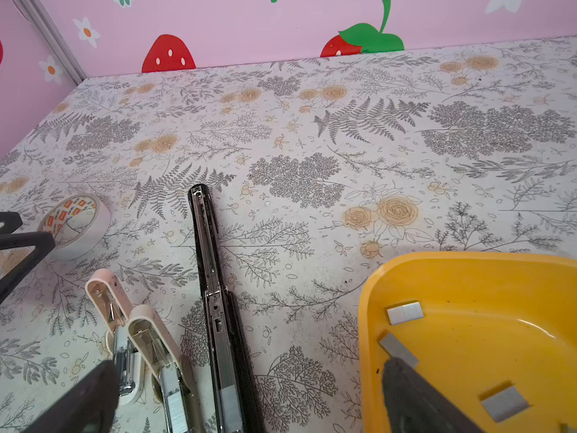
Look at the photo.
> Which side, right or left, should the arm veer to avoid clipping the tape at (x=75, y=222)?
Right
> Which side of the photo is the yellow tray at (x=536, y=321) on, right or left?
Right
